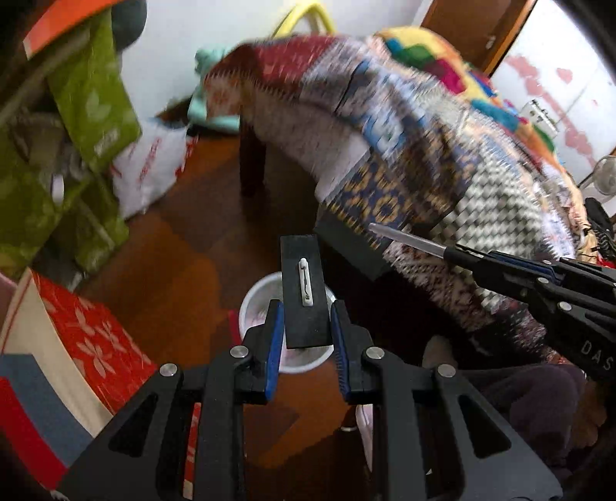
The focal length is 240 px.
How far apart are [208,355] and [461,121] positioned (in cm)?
76.8

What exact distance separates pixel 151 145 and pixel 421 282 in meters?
0.742

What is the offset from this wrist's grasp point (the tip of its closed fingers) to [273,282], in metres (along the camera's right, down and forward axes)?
(-0.064, 0.026, 0.300)

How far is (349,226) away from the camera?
1.130ft

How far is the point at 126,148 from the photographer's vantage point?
32.5cm

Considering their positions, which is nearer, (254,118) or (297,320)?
(297,320)

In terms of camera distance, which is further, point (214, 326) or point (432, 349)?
point (432, 349)

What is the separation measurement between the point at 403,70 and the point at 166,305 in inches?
30.75

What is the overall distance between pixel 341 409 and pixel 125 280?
0.684m

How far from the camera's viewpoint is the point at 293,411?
0.487 meters

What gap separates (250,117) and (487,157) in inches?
17.52

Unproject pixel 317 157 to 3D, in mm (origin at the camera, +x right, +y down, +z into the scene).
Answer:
(15, -142, 350)

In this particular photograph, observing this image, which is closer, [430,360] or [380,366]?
[380,366]

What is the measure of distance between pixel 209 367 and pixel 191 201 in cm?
70.6

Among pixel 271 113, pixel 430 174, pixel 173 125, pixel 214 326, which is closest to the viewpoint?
pixel 430 174

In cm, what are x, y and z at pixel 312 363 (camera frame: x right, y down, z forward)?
(0.7, 19.9, 38.0)

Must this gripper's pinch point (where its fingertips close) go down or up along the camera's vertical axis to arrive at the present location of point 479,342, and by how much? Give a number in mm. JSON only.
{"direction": "down", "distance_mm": 154}

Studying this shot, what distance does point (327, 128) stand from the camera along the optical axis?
32.4 centimetres

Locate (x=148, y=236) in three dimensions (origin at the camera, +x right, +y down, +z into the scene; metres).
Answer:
(-0.475, -0.038, 0.588)

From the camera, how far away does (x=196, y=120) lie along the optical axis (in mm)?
709

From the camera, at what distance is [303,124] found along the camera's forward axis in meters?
0.343

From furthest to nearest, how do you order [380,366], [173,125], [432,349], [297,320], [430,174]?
[173,125] > [432,349] > [430,174] > [297,320] > [380,366]

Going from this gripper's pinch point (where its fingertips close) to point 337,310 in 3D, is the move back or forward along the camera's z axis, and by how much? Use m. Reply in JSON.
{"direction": "back", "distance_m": 0.023}

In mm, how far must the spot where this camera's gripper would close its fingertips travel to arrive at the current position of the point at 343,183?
218

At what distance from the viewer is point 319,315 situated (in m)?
0.118

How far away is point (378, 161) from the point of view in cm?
29.9

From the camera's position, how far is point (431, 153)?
287 mm
